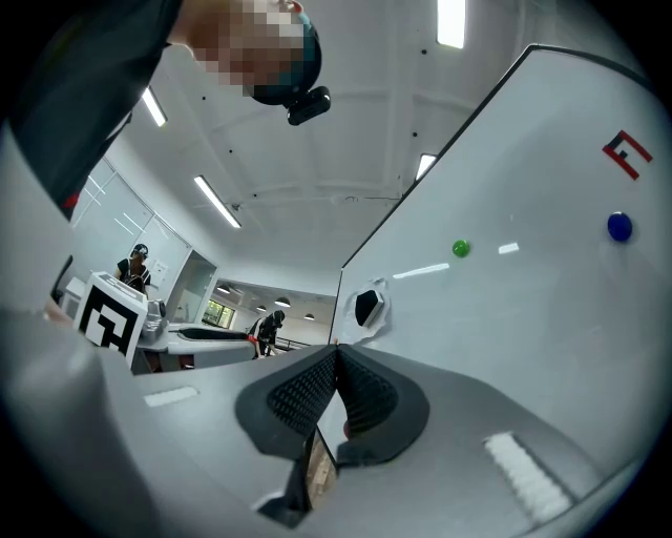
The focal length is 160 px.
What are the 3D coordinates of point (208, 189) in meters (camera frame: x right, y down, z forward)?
(-2.054, -1.188, 1.932)

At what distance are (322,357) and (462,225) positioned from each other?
313 mm

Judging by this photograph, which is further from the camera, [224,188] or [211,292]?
[211,292]

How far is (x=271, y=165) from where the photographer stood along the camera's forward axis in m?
2.483

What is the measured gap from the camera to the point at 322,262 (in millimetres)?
3792

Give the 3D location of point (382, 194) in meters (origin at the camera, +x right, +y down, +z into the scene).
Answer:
(0.808, -1.297, 2.727)

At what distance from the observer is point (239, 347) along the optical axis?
15.7 centimetres

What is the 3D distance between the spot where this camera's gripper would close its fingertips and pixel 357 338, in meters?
0.430

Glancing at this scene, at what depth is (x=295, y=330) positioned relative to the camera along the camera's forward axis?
497.0cm

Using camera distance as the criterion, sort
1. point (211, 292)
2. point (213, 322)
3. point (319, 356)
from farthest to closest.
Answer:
point (213, 322) → point (211, 292) → point (319, 356)

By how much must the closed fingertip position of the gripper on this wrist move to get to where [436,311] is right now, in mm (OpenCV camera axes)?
(184, 32, 149)

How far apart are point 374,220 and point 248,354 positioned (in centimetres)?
331.2

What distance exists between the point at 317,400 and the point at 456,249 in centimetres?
29.2

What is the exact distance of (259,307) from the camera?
5293mm

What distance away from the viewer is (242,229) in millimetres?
3922

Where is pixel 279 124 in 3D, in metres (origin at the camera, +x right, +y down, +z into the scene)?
(-0.888, -2.113, 1.829)

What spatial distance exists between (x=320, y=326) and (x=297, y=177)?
14.344ft

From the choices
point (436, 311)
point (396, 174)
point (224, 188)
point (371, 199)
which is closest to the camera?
point (436, 311)

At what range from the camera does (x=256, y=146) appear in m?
2.148

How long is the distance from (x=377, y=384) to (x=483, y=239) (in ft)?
0.875

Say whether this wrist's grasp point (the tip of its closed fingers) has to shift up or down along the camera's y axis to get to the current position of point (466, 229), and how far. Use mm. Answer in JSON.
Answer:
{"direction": "up", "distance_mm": 116}

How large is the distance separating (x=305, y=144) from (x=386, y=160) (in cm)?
129.8

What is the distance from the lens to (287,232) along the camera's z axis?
13.151 feet

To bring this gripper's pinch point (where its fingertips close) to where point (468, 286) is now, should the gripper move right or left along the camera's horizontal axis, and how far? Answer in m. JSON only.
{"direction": "right", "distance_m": 0.211}

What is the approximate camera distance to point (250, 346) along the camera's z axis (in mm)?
170

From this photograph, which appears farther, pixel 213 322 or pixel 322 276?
pixel 213 322

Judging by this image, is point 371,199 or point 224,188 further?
point 224,188
